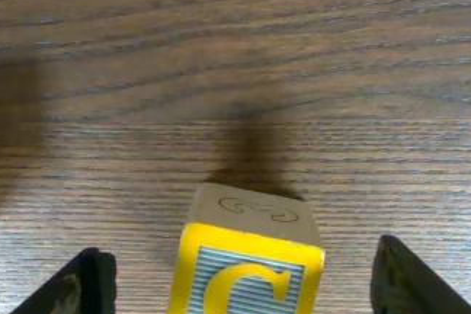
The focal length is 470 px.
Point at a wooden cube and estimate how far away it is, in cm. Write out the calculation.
Pixel: (250, 252)
Opposite edges: (175, 265), (315, 293)
Size in the image = √((315 - 175)² + (293 - 265)²) = 143 px
True size ≈ 2.9 cm
Distance from the camera = focal length × true size / size in the image = 470 × 2.9 / 143 = 9.5 cm
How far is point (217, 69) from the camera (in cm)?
12.2
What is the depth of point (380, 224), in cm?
12.5
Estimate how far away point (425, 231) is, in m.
0.124
